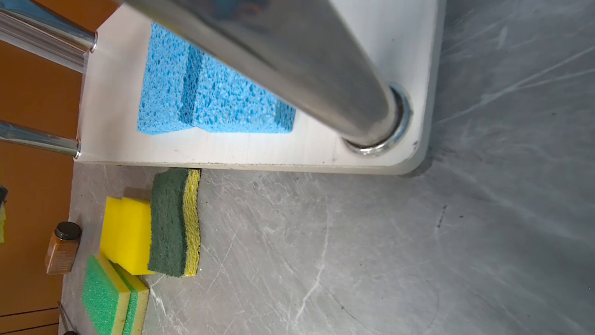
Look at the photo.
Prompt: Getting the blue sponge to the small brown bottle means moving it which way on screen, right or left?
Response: left

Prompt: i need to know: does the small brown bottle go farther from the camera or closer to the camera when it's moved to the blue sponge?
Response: closer

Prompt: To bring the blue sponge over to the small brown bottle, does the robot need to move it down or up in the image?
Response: down

